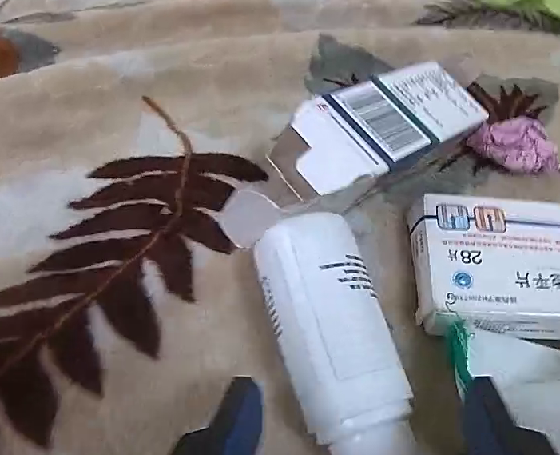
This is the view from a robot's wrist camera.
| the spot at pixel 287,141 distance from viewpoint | 156 mm |
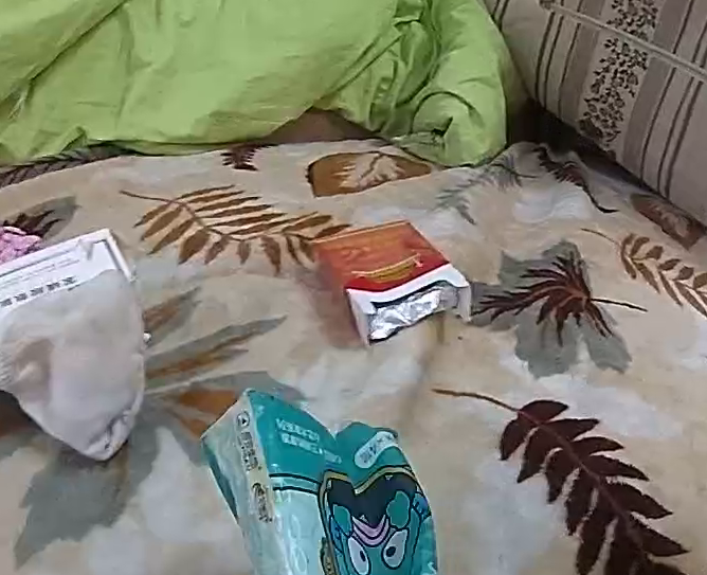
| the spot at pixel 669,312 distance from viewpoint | 406 mm |
